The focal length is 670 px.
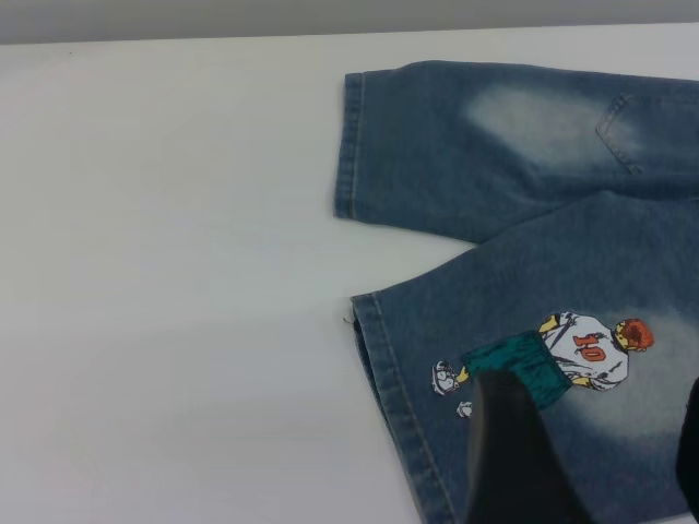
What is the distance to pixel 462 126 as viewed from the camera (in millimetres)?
615

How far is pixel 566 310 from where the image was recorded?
1.623 feet

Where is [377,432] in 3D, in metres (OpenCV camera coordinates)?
(0.013, 0.107, 0.438)

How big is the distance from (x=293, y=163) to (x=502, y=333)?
23.5cm

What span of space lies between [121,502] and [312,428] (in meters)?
0.123

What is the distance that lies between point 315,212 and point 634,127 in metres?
0.316

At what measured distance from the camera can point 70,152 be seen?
580 mm

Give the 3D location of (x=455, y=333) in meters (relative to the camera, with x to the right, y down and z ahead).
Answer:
(0.072, 0.046, 0.487)

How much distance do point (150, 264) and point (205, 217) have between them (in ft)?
0.198

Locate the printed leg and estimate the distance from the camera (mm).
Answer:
(612, 283), 514 mm

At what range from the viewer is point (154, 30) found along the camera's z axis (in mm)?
706

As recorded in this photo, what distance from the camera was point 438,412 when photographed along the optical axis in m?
0.439

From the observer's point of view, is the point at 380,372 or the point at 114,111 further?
the point at 114,111

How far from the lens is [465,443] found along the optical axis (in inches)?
16.72

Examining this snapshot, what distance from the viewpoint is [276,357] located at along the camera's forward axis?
47.0 cm

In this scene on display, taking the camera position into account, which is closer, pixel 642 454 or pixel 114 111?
pixel 642 454

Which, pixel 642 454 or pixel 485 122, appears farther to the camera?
pixel 485 122

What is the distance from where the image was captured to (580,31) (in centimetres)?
72.5
